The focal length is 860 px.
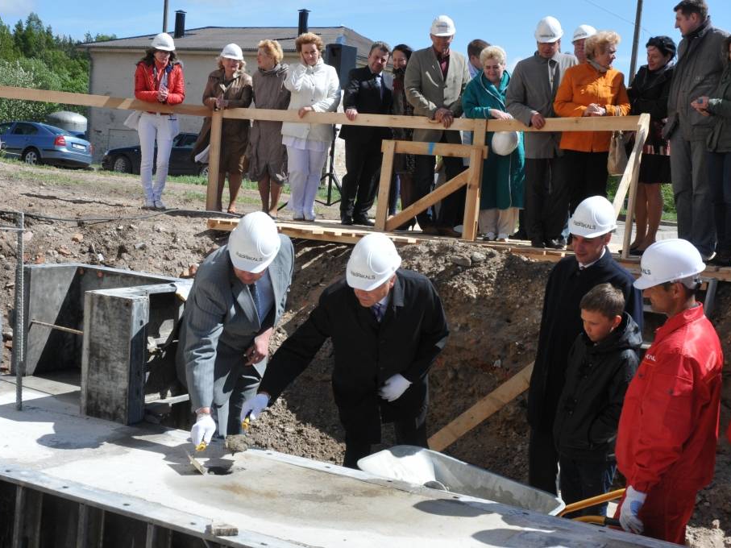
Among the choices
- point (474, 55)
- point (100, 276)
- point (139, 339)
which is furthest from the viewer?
point (474, 55)

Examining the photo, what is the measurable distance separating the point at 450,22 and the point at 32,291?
17.2ft

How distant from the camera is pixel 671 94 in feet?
24.7

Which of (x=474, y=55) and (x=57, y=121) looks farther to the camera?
(x=57, y=121)

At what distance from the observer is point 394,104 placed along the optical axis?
9937 millimetres

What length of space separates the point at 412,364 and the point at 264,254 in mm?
1194

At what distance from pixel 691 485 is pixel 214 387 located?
276 centimetres

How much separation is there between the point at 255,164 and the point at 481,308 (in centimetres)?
355

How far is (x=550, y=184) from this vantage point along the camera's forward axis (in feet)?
27.8

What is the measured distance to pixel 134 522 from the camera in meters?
4.08

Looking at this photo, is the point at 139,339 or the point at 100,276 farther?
the point at 100,276

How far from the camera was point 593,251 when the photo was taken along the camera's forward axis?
5157 mm

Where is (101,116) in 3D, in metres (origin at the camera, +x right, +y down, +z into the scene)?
(-11.55, -6.89, 37.62)

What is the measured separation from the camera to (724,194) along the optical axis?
7134 mm

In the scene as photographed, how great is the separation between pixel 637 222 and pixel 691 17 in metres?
2.03

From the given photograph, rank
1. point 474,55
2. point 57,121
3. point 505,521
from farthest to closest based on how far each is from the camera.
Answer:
point 57,121, point 474,55, point 505,521

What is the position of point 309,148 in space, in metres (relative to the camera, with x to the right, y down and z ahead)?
(-0.64, -1.45, 9.95)

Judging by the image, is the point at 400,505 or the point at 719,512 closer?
the point at 400,505

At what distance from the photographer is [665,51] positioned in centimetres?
788

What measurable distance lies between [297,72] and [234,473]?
6.34 m

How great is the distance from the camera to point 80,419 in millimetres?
5336

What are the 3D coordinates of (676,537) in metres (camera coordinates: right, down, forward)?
(1.46, 1.24, 4.04)

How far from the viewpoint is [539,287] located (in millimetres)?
7965
